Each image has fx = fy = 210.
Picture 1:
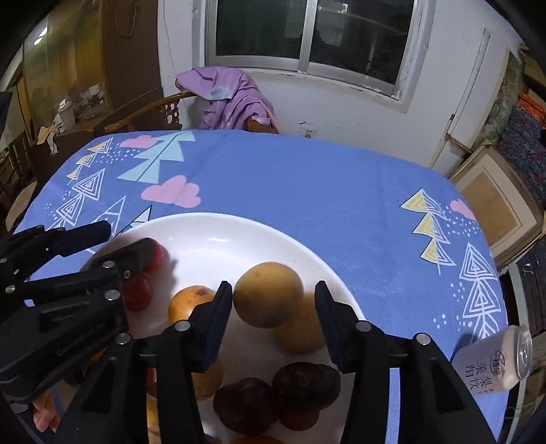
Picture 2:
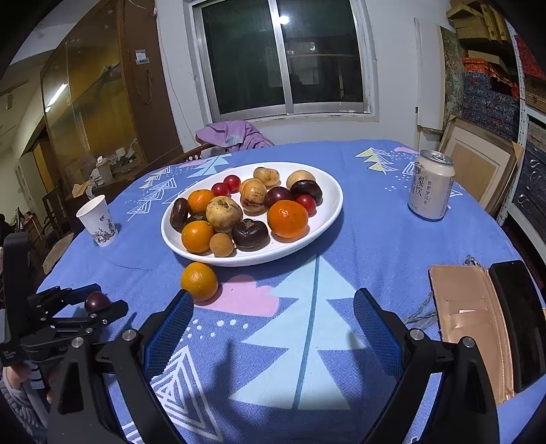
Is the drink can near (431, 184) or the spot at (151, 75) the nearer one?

the drink can near (431, 184)

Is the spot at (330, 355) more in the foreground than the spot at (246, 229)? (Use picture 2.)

yes

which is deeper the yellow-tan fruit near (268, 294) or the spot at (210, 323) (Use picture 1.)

the yellow-tan fruit near (268, 294)

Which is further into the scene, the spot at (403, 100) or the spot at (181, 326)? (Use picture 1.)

the spot at (403, 100)

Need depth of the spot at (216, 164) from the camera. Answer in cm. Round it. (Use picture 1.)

26cm

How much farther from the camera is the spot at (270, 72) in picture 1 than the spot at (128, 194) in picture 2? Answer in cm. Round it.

36cm

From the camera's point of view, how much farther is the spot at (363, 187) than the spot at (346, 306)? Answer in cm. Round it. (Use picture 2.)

16cm

